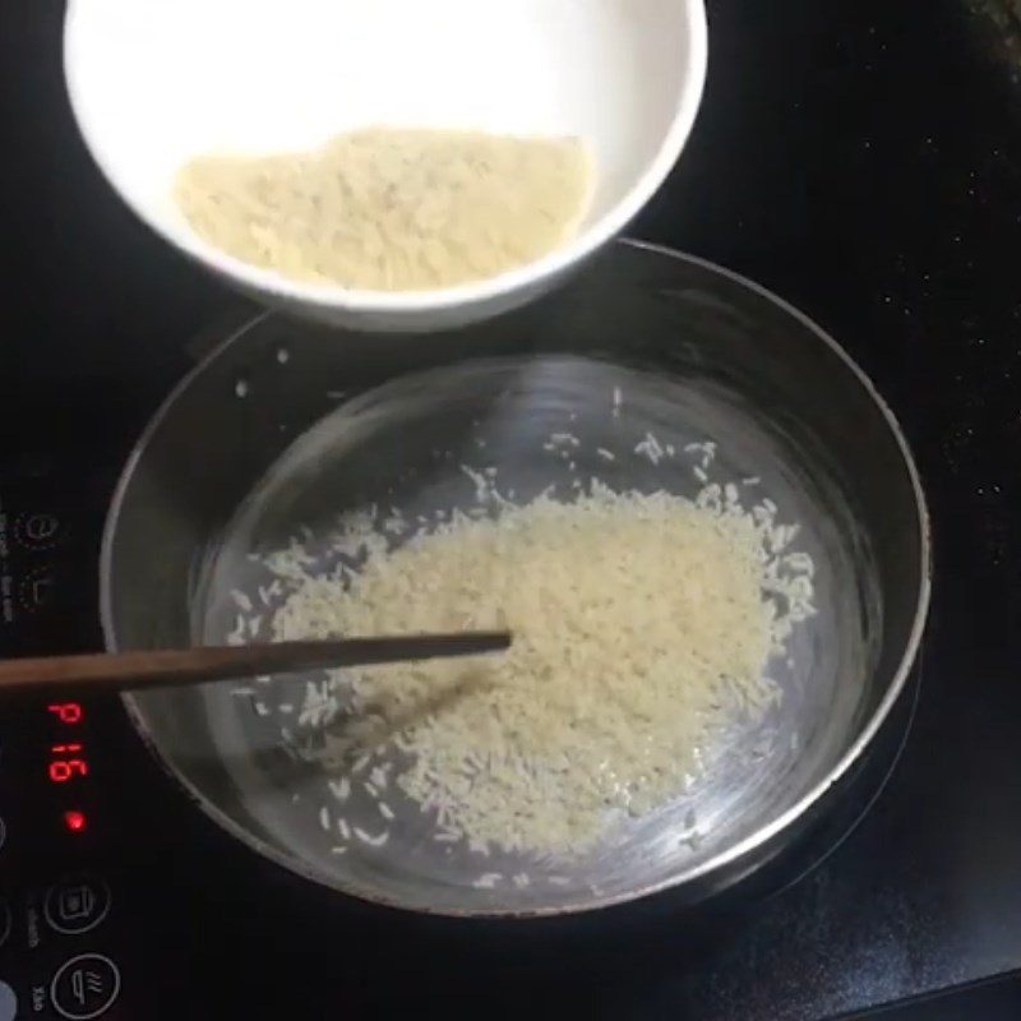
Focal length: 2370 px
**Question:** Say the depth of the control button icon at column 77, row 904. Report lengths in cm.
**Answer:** around 56.5 centimetres

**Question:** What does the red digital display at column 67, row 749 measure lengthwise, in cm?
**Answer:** around 3.1 centimetres

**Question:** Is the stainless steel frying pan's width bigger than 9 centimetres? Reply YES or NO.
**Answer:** YES

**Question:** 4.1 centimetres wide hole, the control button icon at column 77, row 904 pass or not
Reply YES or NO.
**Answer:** YES

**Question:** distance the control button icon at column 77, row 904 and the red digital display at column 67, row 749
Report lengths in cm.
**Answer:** around 4.1 centimetres

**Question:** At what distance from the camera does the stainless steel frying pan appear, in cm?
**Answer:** around 69.9 centimetres

